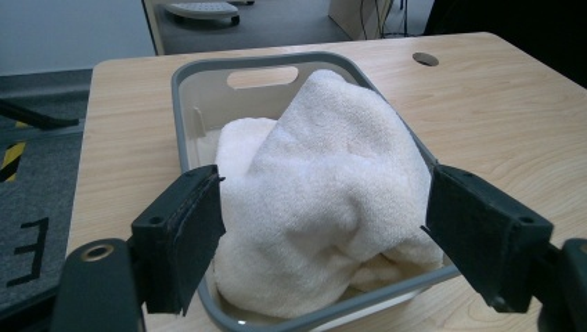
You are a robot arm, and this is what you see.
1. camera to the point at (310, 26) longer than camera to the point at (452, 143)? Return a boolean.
true
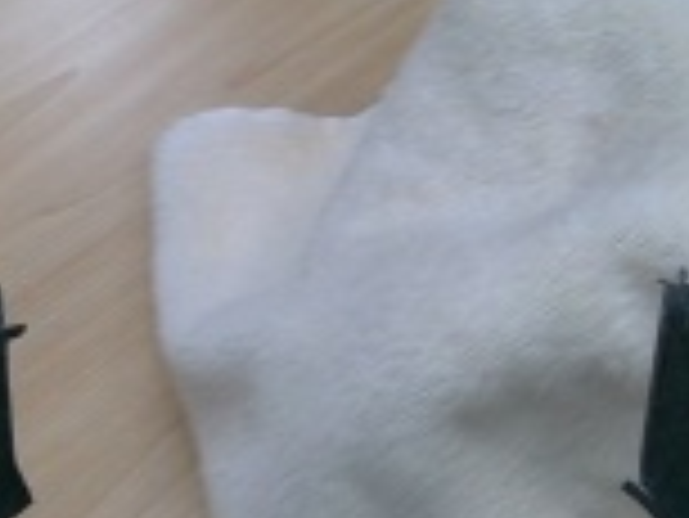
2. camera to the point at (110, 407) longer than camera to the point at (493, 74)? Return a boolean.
true
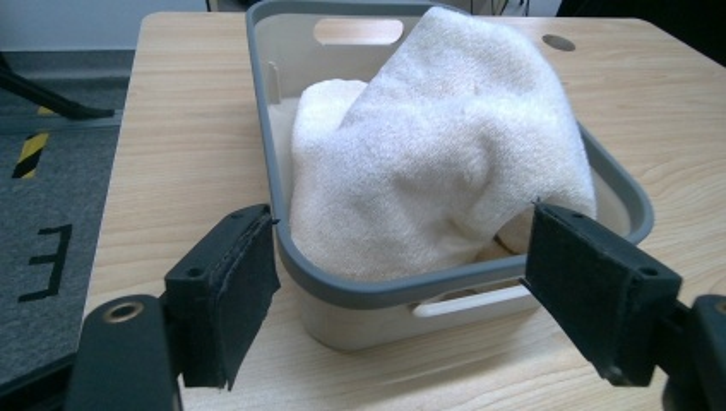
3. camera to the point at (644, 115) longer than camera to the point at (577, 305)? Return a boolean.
true
